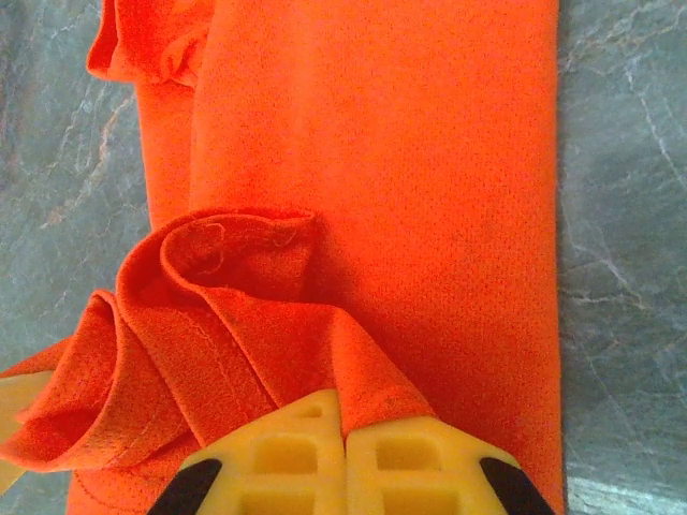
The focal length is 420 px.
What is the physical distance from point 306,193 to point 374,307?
45mm

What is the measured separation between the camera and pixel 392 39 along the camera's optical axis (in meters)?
0.126

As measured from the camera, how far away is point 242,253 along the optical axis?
13.3 cm

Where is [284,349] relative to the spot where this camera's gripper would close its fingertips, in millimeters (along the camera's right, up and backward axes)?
(-17, 10, -18)

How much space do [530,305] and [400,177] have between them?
5.2cm

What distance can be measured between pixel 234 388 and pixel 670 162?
0.393 feet

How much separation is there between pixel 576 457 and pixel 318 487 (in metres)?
0.093

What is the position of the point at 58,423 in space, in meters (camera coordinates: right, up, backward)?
(-0.079, -0.046, -0.114)

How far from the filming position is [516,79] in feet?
0.364

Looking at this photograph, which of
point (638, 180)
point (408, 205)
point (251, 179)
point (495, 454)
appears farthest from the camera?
point (251, 179)

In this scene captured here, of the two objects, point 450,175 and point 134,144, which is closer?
point 450,175

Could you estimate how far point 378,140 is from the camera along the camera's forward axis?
5.13 inches

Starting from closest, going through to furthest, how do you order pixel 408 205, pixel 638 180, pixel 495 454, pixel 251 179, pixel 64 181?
pixel 495 454
pixel 638 180
pixel 408 205
pixel 251 179
pixel 64 181

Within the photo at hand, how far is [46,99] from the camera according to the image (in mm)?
259

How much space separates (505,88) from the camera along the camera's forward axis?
11.2cm

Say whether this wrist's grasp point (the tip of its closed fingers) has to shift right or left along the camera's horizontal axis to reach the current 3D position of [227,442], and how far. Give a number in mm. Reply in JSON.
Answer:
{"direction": "left", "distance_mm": 20}

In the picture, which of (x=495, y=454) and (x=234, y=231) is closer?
(x=495, y=454)

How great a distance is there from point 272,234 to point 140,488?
0.082 metres

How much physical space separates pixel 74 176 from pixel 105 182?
0.036m

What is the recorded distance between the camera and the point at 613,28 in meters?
0.101

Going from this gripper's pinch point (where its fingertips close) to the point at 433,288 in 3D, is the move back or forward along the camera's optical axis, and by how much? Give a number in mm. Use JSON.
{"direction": "forward", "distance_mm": 29}

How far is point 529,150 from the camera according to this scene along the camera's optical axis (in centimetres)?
11.1

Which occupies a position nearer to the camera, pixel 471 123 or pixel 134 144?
pixel 471 123

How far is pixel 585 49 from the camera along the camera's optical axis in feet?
0.342

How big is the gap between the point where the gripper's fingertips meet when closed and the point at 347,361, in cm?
1.1

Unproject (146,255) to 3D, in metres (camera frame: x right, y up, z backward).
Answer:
(-0.056, -0.001, -0.116)

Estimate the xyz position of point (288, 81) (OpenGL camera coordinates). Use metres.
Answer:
(-0.021, 0.060, -0.145)
